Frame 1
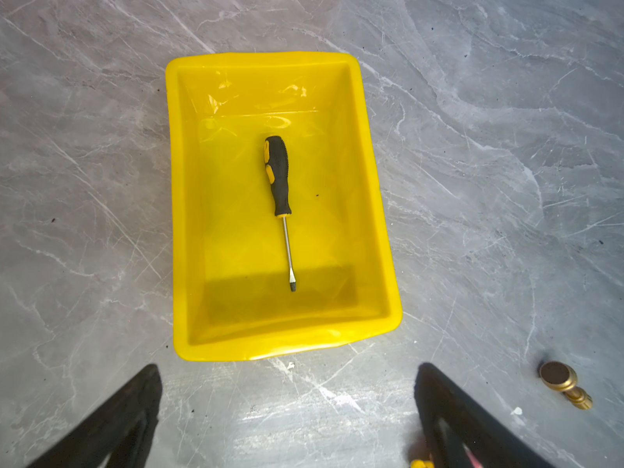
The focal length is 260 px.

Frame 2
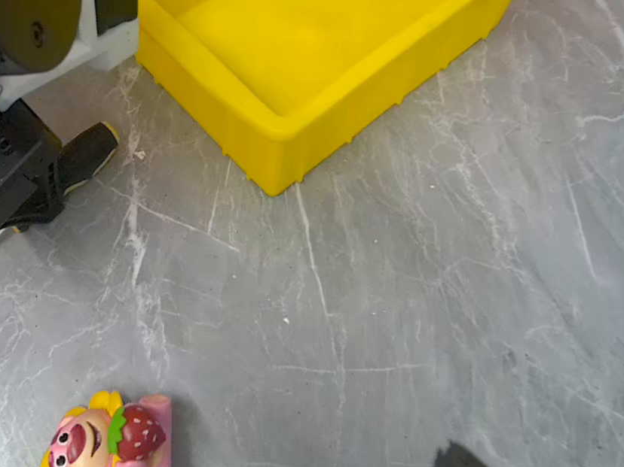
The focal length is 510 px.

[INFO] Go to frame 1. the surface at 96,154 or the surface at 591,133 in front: the surface at 96,154
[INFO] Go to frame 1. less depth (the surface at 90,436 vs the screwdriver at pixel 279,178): the surface at 90,436
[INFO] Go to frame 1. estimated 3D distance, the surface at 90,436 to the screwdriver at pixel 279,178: 24 cm
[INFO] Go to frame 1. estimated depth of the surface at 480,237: 33 cm
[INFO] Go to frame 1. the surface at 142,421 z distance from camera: 8 cm
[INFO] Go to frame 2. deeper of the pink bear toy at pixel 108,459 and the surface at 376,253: the surface at 376,253
